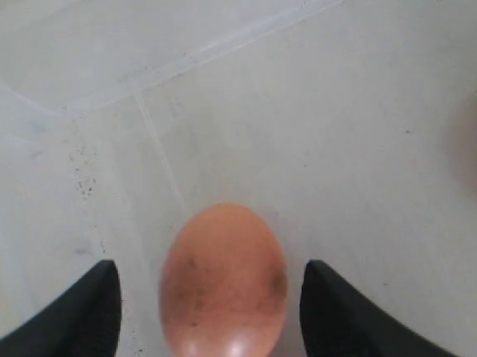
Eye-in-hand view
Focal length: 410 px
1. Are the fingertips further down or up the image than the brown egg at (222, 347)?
up
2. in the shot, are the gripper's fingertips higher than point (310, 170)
no
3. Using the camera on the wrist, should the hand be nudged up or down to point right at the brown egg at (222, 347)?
down
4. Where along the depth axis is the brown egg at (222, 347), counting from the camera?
11 centimeters
